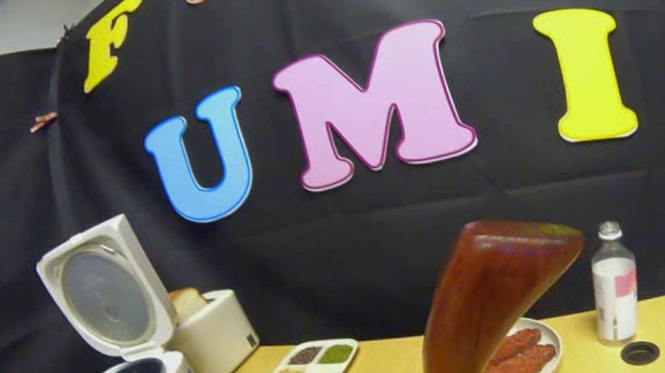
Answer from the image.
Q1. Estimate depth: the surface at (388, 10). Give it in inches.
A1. 25.9

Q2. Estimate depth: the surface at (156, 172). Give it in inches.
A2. 36.1

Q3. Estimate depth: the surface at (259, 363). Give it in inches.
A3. 27.7

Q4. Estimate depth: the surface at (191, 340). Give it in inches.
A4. 25.7

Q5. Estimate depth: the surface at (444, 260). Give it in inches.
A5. 26.5

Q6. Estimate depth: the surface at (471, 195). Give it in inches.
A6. 25.0

